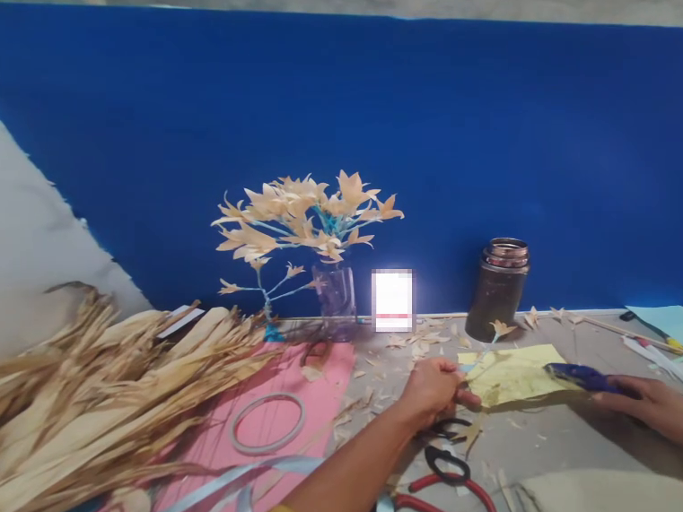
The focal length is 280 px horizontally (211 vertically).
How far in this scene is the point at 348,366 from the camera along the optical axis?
18.50 inches

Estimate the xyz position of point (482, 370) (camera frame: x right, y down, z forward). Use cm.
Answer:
(21.9, 24.5, 40.6)

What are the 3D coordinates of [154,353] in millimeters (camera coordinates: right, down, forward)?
(-269, 194, 493)

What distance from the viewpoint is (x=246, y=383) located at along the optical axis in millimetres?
469

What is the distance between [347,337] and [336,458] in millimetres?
270

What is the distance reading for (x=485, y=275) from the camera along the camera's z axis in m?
0.414

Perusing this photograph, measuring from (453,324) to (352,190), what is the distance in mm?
403

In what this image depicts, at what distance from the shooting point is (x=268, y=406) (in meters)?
0.419

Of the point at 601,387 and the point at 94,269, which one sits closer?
the point at 601,387

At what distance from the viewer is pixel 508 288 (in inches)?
15.92

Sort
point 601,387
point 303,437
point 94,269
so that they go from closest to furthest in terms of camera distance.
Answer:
1. point 601,387
2. point 303,437
3. point 94,269

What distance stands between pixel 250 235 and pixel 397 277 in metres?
0.305

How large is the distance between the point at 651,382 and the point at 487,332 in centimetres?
23.0

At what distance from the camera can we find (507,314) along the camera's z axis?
0.439 m

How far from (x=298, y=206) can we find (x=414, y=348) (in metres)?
0.369

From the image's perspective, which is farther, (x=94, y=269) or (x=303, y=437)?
(x=94, y=269)

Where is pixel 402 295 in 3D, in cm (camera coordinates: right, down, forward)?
(11.8, 10.1, 53.6)

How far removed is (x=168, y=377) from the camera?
41.4 centimetres

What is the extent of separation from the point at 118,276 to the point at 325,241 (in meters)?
0.419

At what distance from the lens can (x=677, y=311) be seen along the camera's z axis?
0.464 metres

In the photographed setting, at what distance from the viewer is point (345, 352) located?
501mm

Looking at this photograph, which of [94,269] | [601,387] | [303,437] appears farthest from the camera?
[94,269]
